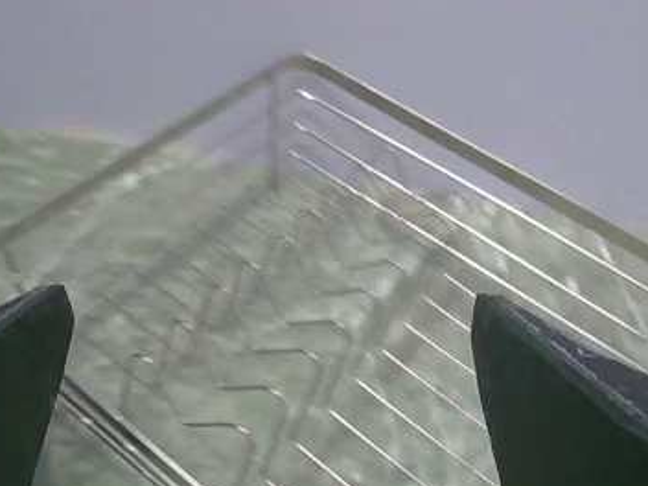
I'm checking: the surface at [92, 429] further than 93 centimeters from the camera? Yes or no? No.
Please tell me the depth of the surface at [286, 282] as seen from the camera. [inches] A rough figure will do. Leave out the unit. 21
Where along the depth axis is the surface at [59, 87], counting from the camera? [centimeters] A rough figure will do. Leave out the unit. 58
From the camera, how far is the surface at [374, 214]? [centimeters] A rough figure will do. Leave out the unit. 61
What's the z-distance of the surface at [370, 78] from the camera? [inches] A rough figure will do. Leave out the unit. 22
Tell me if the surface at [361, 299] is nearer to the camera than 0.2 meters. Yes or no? No.
